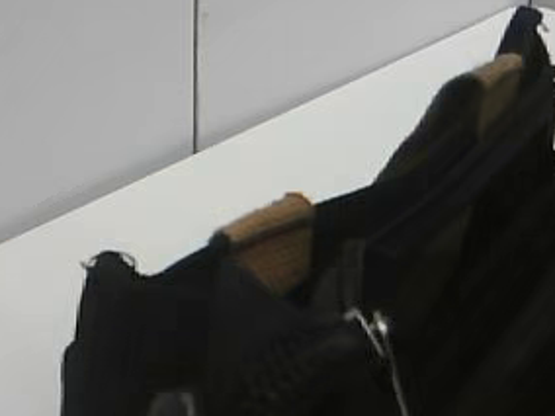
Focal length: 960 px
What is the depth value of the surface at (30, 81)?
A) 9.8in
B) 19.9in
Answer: B
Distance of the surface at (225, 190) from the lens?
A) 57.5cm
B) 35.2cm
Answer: A
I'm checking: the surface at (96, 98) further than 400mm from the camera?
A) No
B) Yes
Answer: B
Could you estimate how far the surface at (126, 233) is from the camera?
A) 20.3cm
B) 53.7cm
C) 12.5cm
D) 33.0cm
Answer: B
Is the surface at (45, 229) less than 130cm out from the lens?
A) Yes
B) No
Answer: A
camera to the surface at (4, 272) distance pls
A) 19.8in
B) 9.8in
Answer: A
